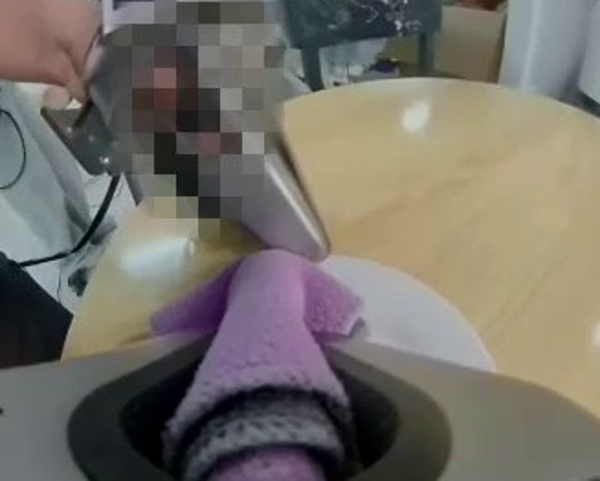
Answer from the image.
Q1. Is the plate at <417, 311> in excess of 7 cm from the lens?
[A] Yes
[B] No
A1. [A] Yes

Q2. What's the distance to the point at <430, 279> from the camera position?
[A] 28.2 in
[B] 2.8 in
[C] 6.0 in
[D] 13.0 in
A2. [C] 6.0 in

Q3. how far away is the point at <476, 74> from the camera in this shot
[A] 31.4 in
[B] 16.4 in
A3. [A] 31.4 in

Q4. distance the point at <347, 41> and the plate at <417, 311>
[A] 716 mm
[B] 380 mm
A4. [A] 716 mm

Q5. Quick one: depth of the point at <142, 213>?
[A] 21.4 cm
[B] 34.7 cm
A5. [A] 21.4 cm

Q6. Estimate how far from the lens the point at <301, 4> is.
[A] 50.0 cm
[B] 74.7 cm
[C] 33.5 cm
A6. [A] 50.0 cm

